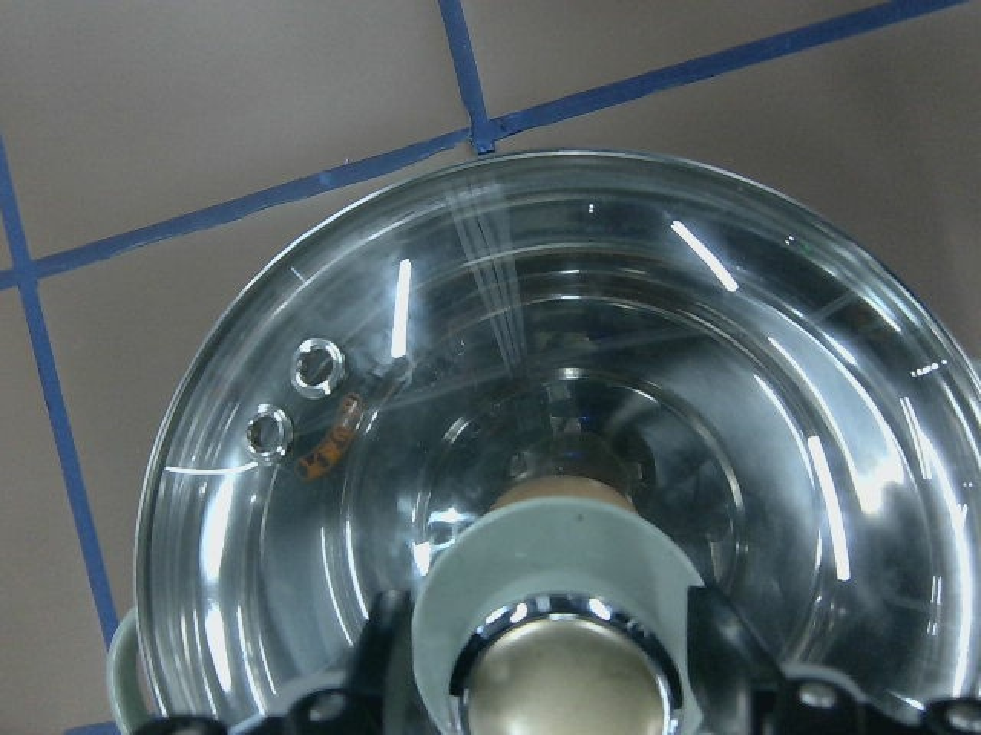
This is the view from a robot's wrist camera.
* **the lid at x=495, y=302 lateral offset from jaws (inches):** left by 0.5
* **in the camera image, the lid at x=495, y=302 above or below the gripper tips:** above
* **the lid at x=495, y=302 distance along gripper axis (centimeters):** 6.6
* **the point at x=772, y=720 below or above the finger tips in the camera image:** below
